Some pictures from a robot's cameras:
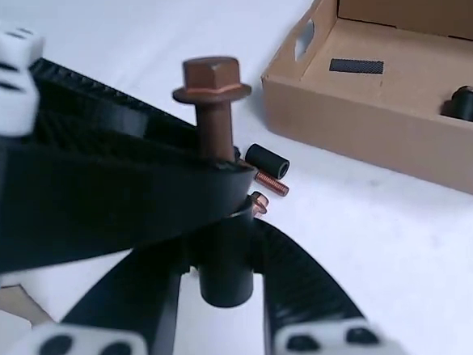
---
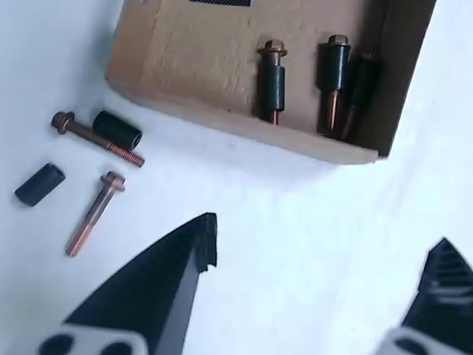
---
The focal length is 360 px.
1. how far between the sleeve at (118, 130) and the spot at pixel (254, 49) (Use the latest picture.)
12.6 cm
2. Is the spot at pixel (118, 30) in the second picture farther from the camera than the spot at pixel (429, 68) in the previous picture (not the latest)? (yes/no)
no
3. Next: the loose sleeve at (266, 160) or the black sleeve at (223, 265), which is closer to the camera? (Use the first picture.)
the black sleeve
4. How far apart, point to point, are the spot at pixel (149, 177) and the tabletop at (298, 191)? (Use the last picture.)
12.2 cm
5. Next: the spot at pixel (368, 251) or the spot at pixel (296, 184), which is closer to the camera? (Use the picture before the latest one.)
the spot at pixel (368, 251)
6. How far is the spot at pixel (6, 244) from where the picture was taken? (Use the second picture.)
28.7 cm
